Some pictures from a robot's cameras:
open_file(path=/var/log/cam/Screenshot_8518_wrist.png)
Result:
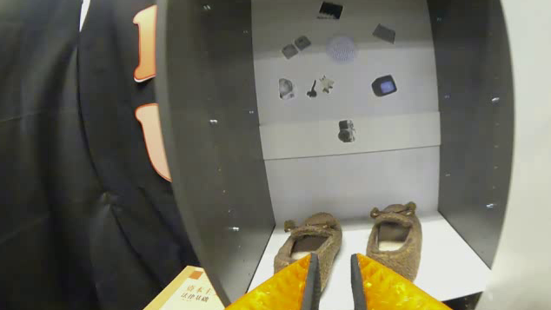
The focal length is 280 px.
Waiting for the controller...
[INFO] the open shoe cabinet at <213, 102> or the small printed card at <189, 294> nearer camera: open shoe cabinet
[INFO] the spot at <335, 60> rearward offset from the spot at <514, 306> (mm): 325
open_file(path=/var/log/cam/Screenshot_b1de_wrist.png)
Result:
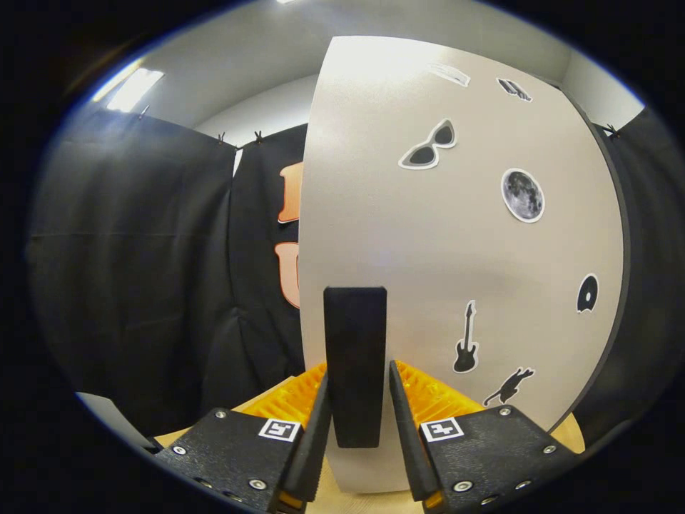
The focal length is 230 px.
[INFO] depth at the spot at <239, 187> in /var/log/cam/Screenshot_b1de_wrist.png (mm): 1065
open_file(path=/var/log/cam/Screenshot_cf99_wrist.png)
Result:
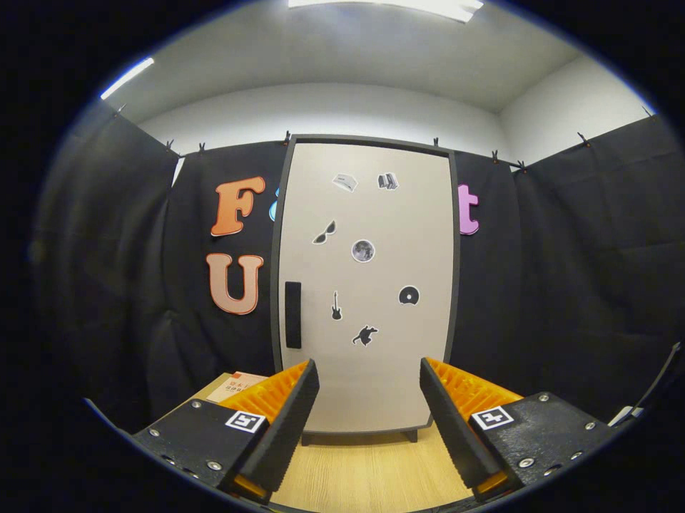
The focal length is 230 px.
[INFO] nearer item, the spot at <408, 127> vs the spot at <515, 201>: spot at <515, 201>
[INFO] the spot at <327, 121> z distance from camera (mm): 1197
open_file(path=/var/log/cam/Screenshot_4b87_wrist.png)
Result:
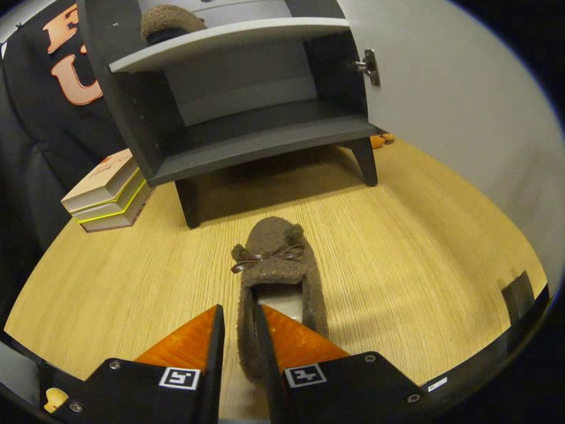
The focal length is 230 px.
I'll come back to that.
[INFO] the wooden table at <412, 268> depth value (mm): 250
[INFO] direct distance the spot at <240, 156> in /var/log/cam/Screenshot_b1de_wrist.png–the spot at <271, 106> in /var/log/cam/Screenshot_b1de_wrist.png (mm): 483
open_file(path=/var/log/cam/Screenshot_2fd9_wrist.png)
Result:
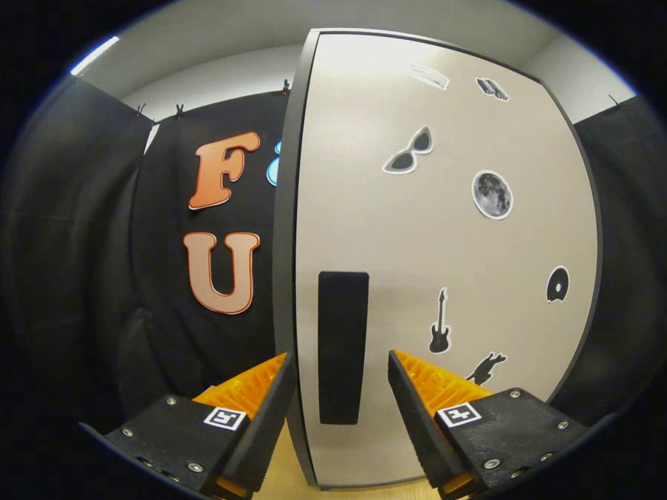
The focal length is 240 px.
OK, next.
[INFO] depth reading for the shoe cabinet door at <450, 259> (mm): 176
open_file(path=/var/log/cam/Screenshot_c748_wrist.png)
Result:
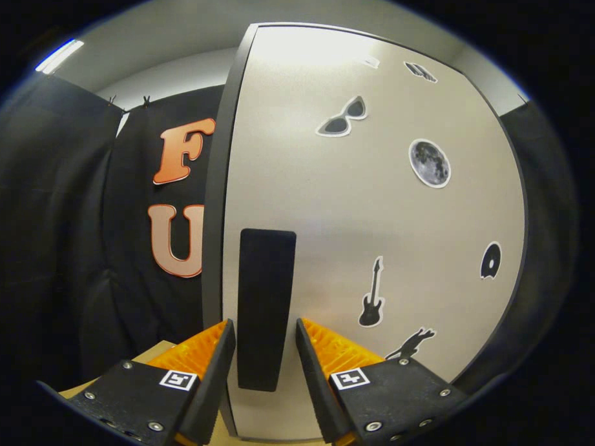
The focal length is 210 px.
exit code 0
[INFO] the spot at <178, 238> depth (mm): 722
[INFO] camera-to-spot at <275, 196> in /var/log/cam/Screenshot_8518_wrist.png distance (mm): 581
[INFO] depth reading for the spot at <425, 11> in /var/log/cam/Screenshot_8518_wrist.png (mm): 442
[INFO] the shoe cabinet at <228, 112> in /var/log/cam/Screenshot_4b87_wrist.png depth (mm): 546
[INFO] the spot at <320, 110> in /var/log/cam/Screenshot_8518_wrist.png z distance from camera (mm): 528
